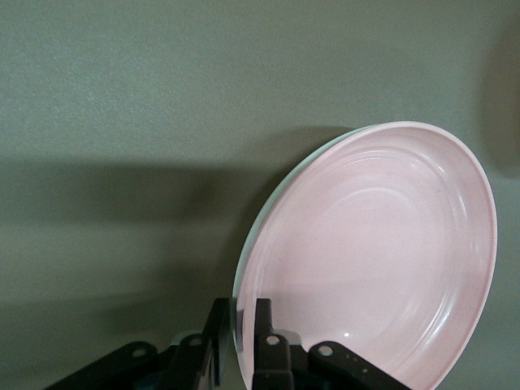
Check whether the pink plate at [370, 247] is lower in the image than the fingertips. No.
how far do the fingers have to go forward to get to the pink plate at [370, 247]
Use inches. Close to 1.7 inches.
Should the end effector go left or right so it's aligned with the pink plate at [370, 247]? Right.
